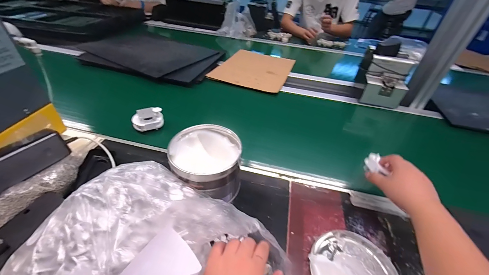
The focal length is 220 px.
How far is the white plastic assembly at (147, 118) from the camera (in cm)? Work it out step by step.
Opposite edges: (130, 119), (164, 119)
Actual size: about 8.5 cm
Size in pixels = 164 - 130 = 34 px
Depth = focal length * actual size / size in pixels = 220 * 8.5 / 34 = 55.0 cm
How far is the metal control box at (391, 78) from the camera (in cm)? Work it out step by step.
Opposite edges: (393, 57), (381, 107)
Actual size: about 17.1 cm
Size in pixels = sqrt((393 - 381)^2 + (107 - 57)^2) = 51 px
Depth = focal length * actual size / size in pixels = 220 * 17.1 / 51 = 73.8 cm
